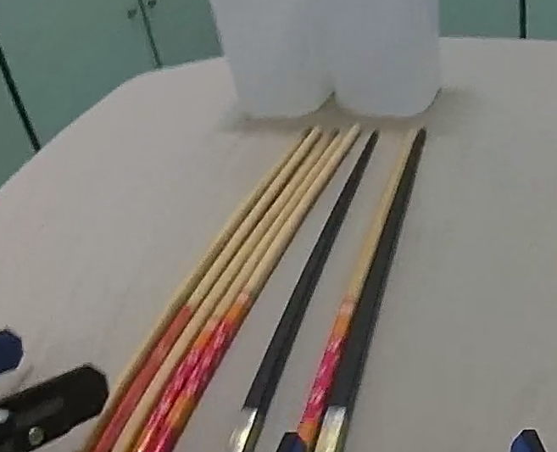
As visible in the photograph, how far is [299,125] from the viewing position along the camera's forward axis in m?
0.348

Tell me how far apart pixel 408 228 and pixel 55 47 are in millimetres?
1565

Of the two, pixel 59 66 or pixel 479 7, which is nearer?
pixel 59 66

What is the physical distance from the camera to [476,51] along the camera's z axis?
40.4 centimetres

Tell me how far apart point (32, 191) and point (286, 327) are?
0.305 metres

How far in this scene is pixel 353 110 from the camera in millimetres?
339

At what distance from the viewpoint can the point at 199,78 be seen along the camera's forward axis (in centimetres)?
50.5

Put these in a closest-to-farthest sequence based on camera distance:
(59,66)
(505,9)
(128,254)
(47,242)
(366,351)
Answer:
(366,351)
(128,254)
(47,242)
(59,66)
(505,9)

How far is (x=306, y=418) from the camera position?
15.7 centimetres

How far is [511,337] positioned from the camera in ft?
0.534

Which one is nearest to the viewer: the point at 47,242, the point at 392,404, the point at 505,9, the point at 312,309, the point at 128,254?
the point at 392,404

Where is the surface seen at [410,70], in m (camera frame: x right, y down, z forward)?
(0.077, -0.098, 0.307)

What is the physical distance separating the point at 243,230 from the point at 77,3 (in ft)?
5.038

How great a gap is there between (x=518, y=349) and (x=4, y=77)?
1618mm

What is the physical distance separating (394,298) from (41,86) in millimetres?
1580

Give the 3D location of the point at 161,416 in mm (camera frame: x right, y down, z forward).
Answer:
(-44, 65, 173)

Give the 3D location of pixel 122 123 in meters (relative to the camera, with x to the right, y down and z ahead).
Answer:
(-0.146, -0.096, 0.461)

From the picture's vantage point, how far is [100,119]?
49.7 cm

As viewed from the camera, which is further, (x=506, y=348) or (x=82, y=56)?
(x=82, y=56)

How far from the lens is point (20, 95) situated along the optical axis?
56.52 inches

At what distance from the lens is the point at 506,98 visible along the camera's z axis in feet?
1.039

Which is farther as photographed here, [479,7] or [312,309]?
[479,7]

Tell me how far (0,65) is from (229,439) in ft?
5.157
